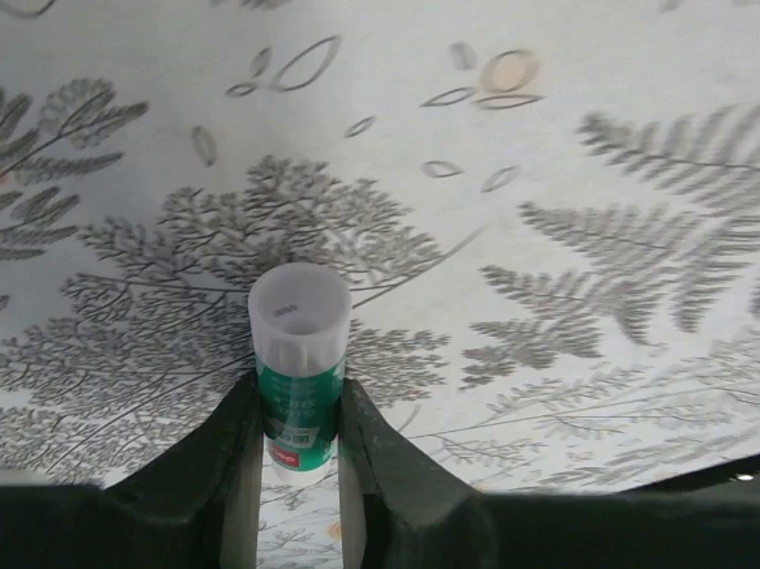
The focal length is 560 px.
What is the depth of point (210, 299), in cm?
12.2
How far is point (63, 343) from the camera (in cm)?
12.8
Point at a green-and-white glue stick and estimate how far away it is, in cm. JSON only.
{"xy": [300, 303], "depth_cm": 10.8}
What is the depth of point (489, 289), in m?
0.130
